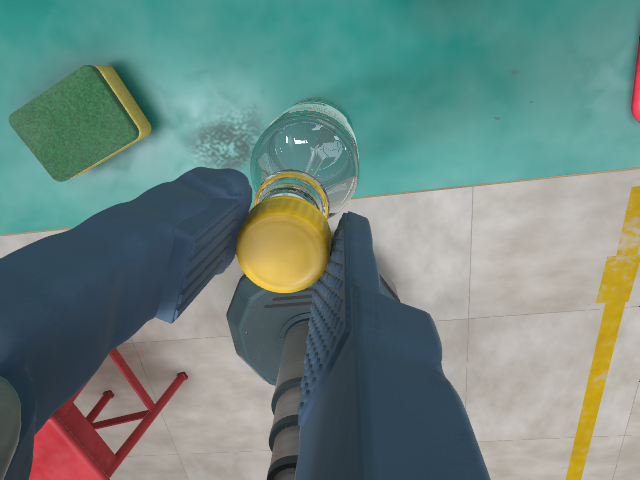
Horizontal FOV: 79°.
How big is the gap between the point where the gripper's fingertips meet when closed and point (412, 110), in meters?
0.235

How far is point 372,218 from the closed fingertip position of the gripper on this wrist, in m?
1.044

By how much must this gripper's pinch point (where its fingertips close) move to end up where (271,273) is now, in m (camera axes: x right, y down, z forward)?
(-0.018, 0.009, -0.017)

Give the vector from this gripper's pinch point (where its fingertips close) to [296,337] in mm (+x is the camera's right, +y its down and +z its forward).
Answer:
(-65, 258, 887)

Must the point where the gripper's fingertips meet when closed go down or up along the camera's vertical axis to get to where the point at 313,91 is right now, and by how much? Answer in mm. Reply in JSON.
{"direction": "up", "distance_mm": 130}

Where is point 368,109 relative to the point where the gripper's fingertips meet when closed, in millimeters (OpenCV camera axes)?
(40, -116, 192)

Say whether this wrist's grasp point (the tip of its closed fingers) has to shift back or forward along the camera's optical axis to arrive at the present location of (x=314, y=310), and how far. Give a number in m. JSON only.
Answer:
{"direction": "back", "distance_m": 0.025}

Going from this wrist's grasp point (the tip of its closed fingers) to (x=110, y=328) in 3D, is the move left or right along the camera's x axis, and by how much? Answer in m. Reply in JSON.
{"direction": "left", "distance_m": 0.046}

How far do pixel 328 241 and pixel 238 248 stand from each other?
1.14 inches

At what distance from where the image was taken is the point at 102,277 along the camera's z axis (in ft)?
0.224

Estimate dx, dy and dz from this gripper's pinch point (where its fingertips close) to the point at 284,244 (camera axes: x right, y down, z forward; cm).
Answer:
(-1.4, -0.1, -2.2)

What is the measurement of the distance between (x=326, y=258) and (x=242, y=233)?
28 millimetres

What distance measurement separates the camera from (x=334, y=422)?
6.8 centimetres

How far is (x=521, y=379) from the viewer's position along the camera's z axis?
1402 mm

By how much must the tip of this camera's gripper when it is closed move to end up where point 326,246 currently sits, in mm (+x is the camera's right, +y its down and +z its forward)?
(0, 0, -22)

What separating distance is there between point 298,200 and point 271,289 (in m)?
0.031

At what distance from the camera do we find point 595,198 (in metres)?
1.115

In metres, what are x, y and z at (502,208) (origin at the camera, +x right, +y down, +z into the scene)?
(0.538, -0.093, 1.141)

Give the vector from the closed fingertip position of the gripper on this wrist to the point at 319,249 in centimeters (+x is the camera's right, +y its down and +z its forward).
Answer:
(-0.3, 0.1, -2.2)

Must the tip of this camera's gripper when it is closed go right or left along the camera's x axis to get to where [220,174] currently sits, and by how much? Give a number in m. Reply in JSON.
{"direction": "left", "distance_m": 0.033}
